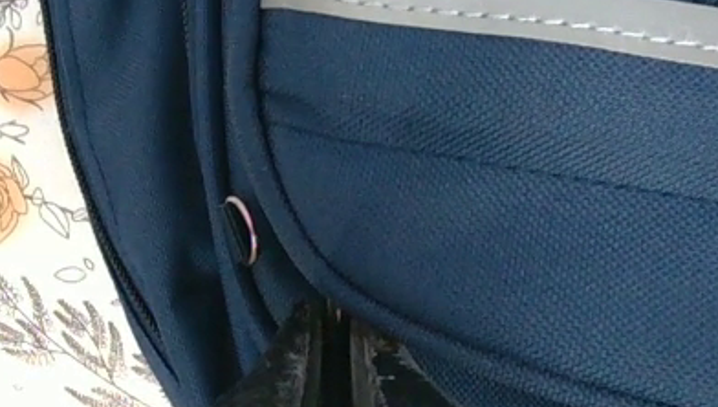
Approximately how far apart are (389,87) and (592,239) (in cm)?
3.9

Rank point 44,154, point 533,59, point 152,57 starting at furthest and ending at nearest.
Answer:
1. point 44,154
2. point 152,57
3. point 533,59

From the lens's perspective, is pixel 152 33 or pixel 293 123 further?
pixel 152 33

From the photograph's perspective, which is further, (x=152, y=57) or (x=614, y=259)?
(x=152, y=57)

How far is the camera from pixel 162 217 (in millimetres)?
158

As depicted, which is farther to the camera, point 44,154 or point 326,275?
point 44,154

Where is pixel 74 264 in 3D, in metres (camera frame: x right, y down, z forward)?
(-0.085, 0.018, 0.232)

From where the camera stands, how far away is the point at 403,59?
0.399 feet

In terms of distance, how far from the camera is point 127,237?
16.1 cm

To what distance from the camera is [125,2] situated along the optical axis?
0.166m

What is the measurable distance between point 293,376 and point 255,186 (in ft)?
0.136

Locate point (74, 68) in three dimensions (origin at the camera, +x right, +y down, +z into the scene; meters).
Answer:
(-0.061, -0.029, 0.167)

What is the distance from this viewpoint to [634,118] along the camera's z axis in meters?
0.118

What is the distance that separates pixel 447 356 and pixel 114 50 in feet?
0.309

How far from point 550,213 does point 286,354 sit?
0.046m

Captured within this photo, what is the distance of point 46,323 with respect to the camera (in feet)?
0.763

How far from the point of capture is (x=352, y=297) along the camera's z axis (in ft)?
0.426

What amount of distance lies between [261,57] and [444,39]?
0.097 ft

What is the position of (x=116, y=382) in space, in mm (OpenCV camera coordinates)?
(-74, 54, 237)

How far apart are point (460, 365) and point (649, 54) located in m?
0.056

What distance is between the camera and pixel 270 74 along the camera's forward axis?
0.128 meters

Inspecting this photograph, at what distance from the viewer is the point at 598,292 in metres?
0.124

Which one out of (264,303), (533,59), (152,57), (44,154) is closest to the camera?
(533,59)
